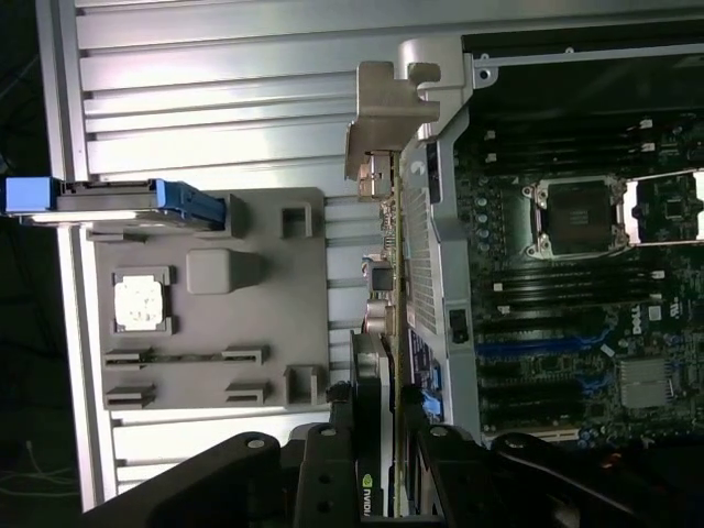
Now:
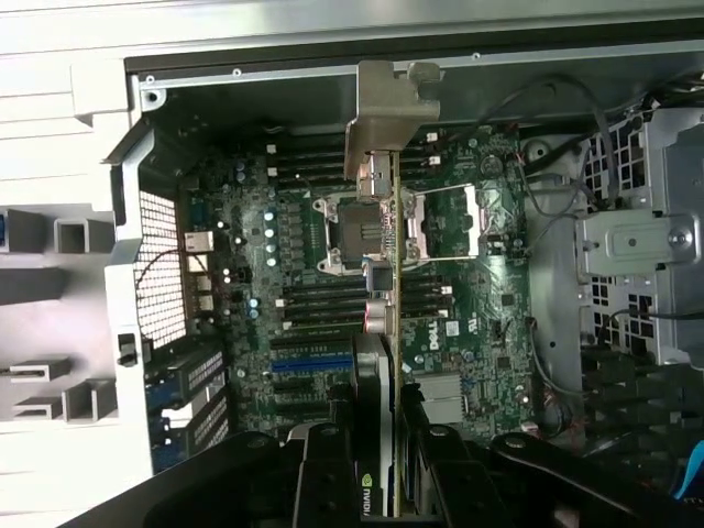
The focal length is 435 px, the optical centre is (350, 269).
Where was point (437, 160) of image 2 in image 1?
[651, 146]
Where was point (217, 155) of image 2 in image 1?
hidden
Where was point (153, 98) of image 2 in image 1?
[483, 76]
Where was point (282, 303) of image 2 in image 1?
[500, 287]
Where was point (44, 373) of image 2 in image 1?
[255, 358]
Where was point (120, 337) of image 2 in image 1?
[451, 312]
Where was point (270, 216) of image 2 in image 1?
[483, 201]
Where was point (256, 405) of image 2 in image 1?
hidden
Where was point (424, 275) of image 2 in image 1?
[627, 260]
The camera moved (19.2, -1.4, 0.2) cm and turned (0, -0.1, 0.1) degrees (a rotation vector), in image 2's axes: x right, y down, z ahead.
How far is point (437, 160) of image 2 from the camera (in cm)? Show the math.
Same point in image 1: (651, 146)
Lens distortion: small
Corrected for the turn = (651, 146) rotated by (0, 0.1, -0.1) degrees = (652, 145)
Shift in x = 652 - 437 = 215 px
Pixels from centre = 652 - 350 = 302 px
Depth = (focal length * move right - pixels from centre * move ahead) / shift = (435 * 19.2 - 302 * 0.2) / 215 = (8352 - 60.4) / 215 = 8291.6 / 215 = 38.6 cm
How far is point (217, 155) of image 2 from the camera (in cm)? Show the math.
Same point in image 1: hidden, so can't triangulate
Estimated depth ~ 39.4 cm
